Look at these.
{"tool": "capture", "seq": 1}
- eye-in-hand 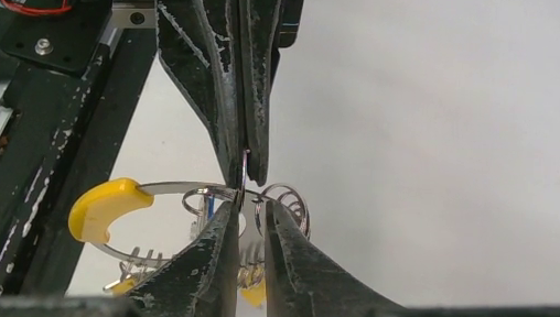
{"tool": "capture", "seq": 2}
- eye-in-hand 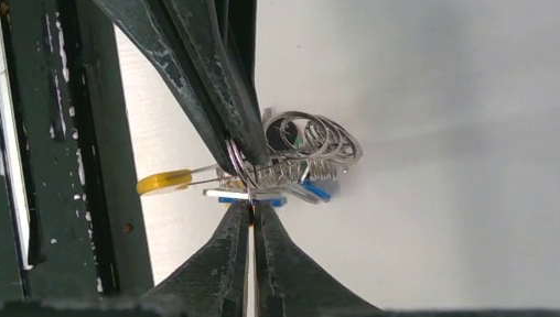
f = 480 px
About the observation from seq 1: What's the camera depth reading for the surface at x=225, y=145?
14.8 centimetres.
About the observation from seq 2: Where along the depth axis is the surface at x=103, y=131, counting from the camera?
Close to 36.0 centimetres.
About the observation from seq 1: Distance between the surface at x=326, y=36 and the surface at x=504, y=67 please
Around 21.7 centimetres.
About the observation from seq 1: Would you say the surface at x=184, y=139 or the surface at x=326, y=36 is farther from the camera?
I think the surface at x=326, y=36.
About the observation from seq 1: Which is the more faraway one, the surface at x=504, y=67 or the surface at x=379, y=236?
Farther: the surface at x=504, y=67
